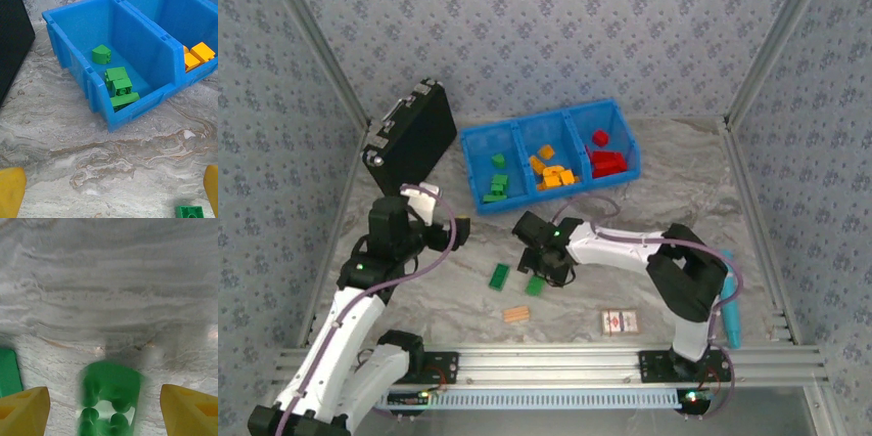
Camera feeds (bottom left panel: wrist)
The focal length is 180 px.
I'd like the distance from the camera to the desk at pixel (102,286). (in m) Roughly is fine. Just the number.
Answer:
0.10
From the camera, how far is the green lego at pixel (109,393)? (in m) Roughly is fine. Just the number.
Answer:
0.09
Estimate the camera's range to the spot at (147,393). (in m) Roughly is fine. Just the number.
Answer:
0.12
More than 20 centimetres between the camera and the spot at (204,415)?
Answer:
No
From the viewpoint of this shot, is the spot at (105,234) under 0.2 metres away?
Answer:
Yes
